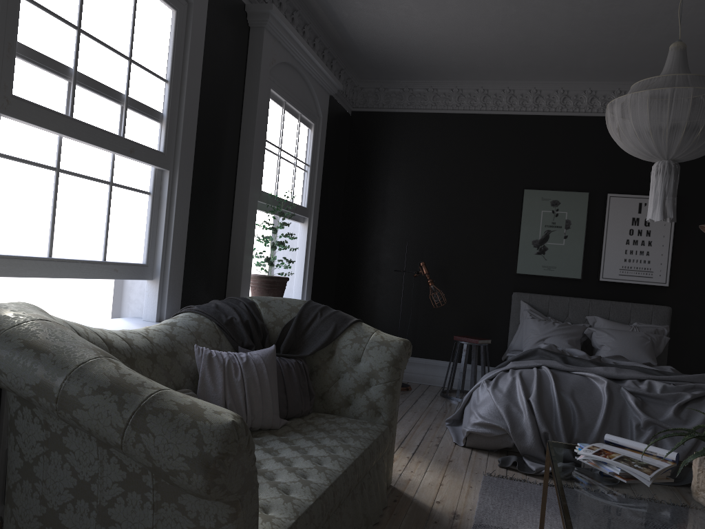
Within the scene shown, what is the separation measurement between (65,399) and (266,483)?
1112mm

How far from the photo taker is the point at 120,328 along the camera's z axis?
3497mm

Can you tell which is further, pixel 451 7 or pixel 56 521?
pixel 451 7

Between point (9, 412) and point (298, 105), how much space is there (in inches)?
181

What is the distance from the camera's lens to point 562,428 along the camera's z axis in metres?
4.68

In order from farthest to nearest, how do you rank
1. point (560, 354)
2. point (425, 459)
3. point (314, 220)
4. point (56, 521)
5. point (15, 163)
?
point (314, 220), point (560, 354), point (425, 459), point (15, 163), point (56, 521)

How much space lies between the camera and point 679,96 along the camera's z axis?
3539mm

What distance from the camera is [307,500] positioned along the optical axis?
8.02ft

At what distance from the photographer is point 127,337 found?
9.58 ft

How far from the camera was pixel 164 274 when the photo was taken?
403 cm

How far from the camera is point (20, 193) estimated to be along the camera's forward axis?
2904 mm

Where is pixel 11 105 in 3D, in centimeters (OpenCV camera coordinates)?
(-151, -76, 271)

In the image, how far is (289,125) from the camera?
5939mm

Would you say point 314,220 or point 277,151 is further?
point 314,220

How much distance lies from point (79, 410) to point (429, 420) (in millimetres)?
4652

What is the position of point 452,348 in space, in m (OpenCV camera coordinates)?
(1.29, 0.93, 7.84)

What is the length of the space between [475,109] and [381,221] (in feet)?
6.10

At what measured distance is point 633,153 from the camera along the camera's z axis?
397 cm

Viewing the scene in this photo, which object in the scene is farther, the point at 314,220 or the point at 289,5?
the point at 314,220

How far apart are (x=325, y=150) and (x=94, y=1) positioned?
4282 mm

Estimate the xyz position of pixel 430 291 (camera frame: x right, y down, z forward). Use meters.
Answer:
(0.92, 0.18, 7.16)

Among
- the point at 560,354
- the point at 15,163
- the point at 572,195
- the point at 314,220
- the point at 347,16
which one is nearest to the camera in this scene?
the point at 15,163

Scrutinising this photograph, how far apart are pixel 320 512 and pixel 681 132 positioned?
2976 millimetres
